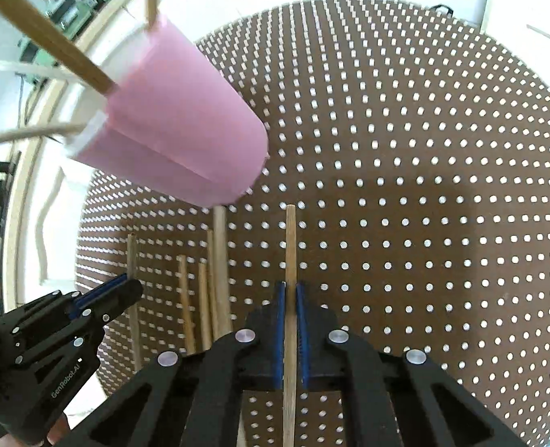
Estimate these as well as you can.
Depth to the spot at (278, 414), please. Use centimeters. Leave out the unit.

12.6

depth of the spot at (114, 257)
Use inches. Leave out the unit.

8.1

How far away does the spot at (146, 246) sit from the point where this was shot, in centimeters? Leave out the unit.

19.0

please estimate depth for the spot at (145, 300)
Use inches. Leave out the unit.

7.2

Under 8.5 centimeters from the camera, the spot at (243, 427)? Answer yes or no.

no

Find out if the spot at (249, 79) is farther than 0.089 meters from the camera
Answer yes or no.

yes

